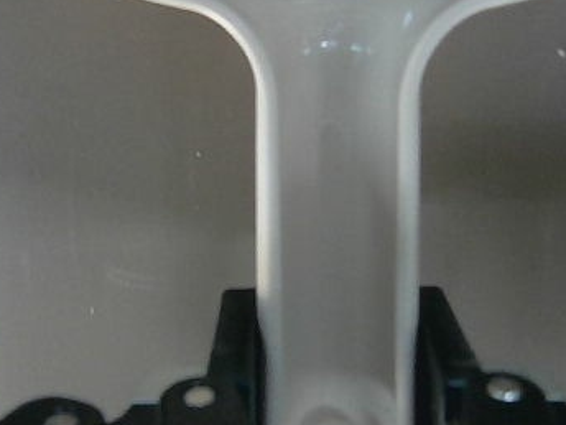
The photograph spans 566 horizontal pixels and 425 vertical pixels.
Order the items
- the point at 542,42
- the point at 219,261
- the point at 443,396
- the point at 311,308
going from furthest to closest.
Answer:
1. the point at 219,261
2. the point at 542,42
3. the point at 311,308
4. the point at 443,396

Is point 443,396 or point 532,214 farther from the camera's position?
point 532,214

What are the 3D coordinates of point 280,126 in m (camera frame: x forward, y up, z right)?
(0.144, 0.016, 0.000)

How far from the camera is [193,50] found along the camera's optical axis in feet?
0.69

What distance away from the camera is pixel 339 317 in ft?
0.48

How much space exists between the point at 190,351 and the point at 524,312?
0.325 ft

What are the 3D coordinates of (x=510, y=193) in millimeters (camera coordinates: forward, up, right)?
(217, 5, 64)

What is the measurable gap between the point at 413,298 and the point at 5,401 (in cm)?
15.2

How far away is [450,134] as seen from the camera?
21.3cm

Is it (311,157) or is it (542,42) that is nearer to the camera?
(311,157)

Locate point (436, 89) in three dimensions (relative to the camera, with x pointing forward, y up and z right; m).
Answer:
(0.209, 0.034, 0.042)

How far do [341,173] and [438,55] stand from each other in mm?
77

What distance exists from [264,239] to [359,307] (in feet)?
0.07

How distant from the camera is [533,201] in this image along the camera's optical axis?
8.55 inches

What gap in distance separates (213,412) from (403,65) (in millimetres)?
71

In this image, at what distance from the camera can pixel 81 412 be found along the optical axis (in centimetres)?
10.9

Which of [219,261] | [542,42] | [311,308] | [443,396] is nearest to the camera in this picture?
[443,396]

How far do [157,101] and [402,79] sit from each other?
0.09m

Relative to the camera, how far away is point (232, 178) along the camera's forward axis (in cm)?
21.9

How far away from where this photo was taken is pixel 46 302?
23.2cm

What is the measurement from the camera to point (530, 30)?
20.4 centimetres

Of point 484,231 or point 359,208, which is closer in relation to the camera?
point 359,208

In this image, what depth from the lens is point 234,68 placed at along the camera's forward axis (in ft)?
0.69
